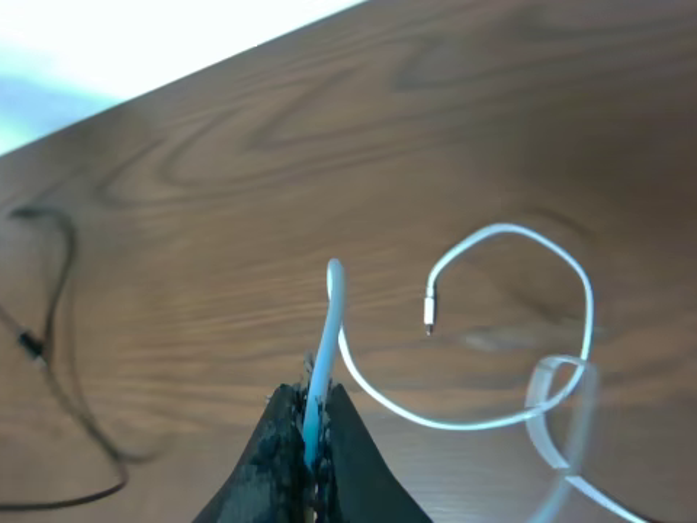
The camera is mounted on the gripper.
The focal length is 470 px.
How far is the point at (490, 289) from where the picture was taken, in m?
0.326 meters.

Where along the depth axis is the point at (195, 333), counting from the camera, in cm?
39.6 centimeters.

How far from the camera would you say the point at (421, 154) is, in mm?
366 millimeters.

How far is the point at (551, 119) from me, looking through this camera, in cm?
34.0 centimeters.

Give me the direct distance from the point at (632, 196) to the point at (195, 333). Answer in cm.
33.6 centimeters.

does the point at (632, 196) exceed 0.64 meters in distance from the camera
No.

